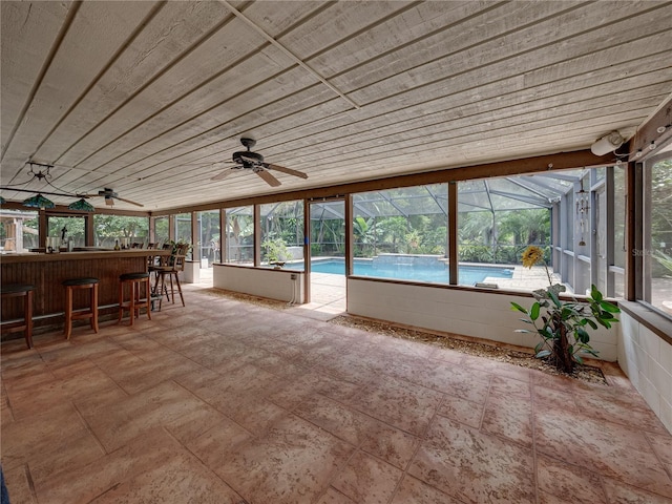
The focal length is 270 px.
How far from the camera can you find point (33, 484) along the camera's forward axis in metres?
1.38

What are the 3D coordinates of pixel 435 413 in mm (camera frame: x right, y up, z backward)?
(739, -1201, -2010)

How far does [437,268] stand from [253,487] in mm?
8557

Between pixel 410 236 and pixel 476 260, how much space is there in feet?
7.75

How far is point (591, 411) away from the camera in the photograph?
203cm

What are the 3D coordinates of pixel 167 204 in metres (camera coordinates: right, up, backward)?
(-4.86, 1.38, -7.78)

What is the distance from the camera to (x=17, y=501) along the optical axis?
1.28m

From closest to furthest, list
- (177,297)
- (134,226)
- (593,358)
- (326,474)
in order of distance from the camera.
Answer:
(326,474), (593,358), (177,297), (134,226)

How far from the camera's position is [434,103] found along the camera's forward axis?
1961 mm

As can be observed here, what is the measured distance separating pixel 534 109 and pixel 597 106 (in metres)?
0.43

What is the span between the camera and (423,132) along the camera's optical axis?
2.53m

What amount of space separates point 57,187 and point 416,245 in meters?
9.56

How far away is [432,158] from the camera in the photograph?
3371 millimetres

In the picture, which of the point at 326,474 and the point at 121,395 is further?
the point at 121,395

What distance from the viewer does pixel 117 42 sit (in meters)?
1.37

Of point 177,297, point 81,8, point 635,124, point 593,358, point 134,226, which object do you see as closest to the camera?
point 81,8

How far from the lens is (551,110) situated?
81.0 inches

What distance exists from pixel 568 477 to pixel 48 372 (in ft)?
13.7

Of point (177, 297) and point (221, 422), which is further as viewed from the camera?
point (177, 297)

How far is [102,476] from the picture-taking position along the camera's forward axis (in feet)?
4.71

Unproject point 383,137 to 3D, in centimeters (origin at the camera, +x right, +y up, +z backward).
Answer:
(47, 114, -266)

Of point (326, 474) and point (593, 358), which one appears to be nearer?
point (326, 474)

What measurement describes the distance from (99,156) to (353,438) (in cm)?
411
